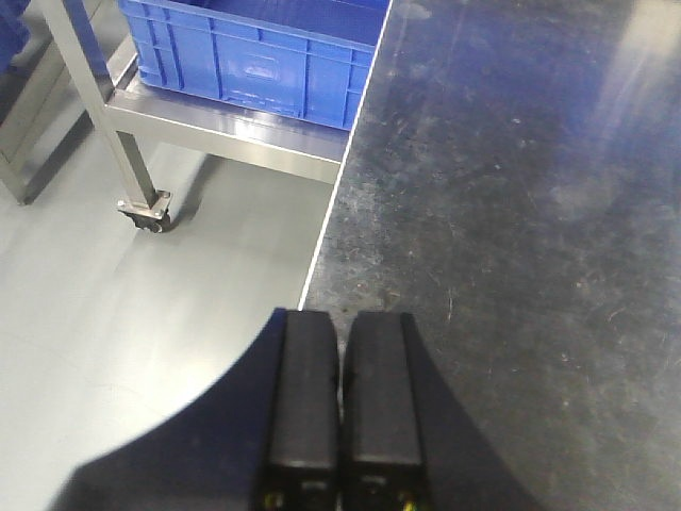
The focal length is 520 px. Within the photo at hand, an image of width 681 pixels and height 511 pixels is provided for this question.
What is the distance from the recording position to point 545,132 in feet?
1.07

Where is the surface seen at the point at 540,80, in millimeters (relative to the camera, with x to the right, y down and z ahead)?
(139, -98, 352)

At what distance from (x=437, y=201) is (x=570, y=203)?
0.08 m

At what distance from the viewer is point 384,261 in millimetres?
270

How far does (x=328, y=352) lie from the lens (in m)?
0.10

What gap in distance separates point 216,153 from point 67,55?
24.9 centimetres

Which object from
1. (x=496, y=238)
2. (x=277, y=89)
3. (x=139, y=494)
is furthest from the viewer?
(x=277, y=89)

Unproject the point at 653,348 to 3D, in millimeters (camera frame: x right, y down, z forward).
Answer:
(156, 57, 258)

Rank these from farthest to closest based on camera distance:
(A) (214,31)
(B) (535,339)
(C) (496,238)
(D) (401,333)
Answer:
(A) (214,31) → (C) (496,238) → (B) (535,339) → (D) (401,333)

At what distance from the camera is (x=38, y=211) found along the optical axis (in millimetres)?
1211

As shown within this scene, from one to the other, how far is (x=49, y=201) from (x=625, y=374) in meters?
1.26

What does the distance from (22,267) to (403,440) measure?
4.082 ft

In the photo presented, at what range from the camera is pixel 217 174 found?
1309mm

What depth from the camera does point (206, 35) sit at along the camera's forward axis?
757 millimetres

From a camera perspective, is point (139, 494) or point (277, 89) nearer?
point (139, 494)

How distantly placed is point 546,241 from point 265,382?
0.768 feet

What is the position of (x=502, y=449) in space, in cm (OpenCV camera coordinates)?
(7.4, 9.3, 22.6)

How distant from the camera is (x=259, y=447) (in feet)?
0.24

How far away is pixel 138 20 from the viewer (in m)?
0.76

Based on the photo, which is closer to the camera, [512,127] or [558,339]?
[558,339]

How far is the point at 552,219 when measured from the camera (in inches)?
11.51

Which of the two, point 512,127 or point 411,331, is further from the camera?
point 512,127

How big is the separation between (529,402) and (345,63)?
61.4 centimetres
